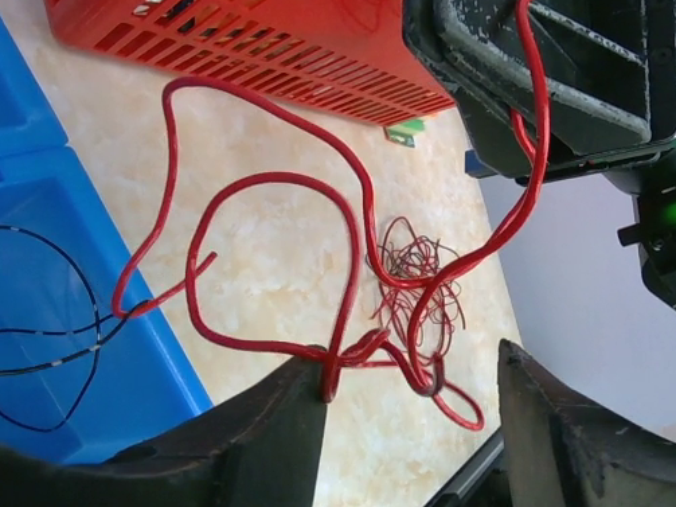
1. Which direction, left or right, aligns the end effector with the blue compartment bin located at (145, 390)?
left
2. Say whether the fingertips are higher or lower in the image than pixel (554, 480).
higher
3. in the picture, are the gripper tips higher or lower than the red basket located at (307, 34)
lower
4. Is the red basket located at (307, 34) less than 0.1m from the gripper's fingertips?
no
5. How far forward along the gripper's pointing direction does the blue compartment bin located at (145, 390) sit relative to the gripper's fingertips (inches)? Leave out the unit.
1.6
